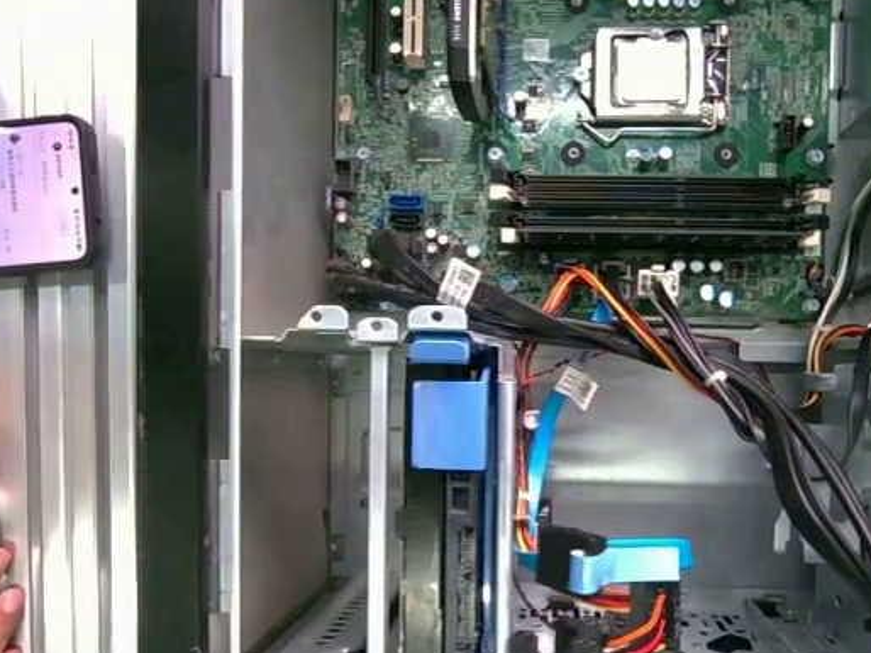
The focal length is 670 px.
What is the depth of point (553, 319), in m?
0.269
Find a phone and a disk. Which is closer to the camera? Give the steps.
Phone: at (33, 199), depth ≈ 35.1 cm
Disk: at (448, 545), depth ≈ 20.5 cm
Depths: 20.5 < 35.1
Closer to the camera: disk
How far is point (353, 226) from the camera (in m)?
0.337
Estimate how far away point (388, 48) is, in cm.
33.3
